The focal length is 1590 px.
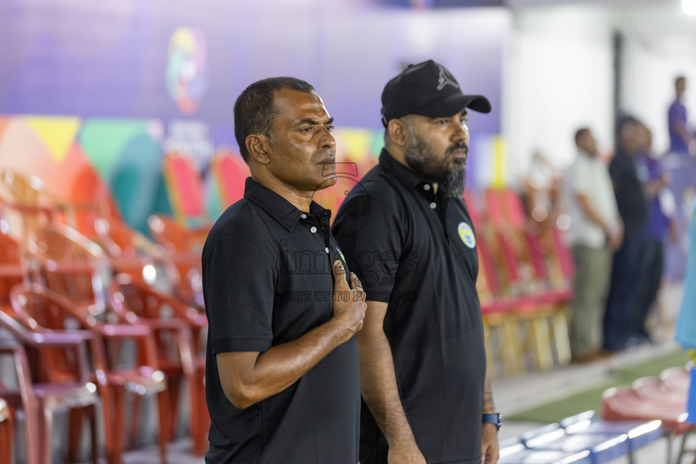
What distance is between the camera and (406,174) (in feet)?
13.3

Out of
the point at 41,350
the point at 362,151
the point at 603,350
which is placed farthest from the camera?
the point at 362,151

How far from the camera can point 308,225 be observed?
10.1 feet

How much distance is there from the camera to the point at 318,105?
3143 mm

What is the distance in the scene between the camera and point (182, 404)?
864 centimetres

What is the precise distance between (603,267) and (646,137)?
129 cm

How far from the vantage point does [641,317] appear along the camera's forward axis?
15.2m

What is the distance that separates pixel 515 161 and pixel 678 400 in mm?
14889

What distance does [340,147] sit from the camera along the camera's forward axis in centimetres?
1577

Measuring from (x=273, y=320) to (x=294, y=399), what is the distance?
0.15m

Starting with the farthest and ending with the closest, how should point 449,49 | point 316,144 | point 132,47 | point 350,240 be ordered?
1. point 449,49
2. point 132,47
3. point 350,240
4. point 316,144

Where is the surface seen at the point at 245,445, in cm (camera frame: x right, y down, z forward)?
(-19, 39, 289)

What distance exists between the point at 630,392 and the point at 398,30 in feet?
37.3

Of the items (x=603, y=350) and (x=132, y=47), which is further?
(x=603, y=350)

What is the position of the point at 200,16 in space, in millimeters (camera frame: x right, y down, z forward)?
(-1188, -1744, 12836)

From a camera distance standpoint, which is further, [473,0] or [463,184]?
[473,0]

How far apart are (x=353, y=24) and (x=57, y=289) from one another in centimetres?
893

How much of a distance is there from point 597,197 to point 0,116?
5469 mm

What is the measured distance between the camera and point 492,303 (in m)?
11.7

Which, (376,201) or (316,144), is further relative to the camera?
(376,201)

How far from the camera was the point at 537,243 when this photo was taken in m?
13.4

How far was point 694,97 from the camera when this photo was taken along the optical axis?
86.9 feet

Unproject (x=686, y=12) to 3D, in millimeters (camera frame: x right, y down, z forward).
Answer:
(3649, -2373, 17141)
